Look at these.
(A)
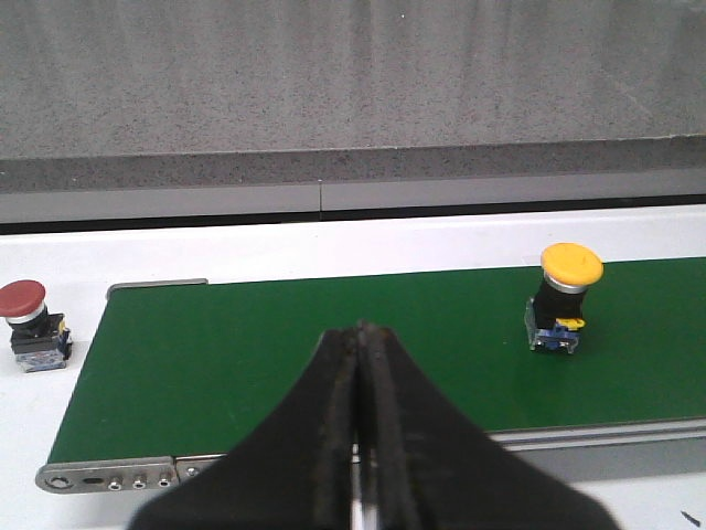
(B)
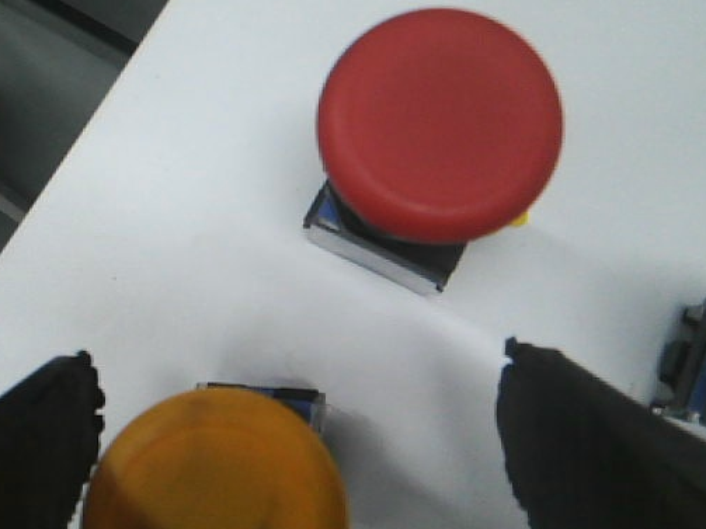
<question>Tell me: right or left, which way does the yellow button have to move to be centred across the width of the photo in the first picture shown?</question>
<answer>left</answer>
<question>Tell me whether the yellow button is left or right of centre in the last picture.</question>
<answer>left</answer>
